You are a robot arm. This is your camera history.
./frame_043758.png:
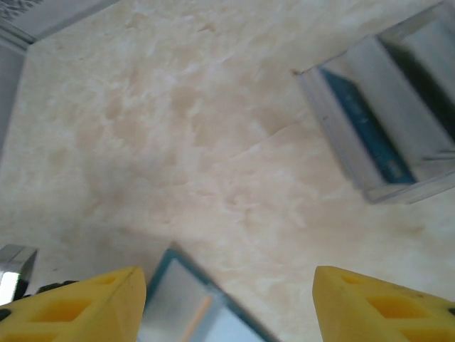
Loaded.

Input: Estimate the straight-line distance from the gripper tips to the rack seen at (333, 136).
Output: About 11.1 cm
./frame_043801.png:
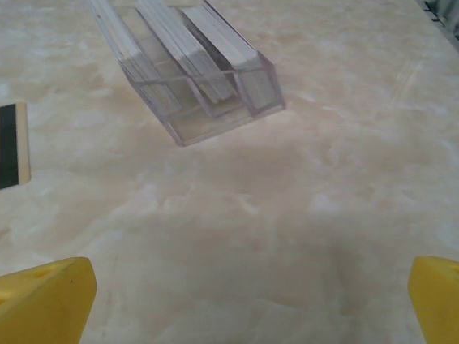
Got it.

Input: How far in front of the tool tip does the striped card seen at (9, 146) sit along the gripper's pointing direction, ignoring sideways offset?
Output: About 13.6 cm
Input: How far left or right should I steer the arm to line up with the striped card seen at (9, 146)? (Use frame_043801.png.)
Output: Left 17.2 cm
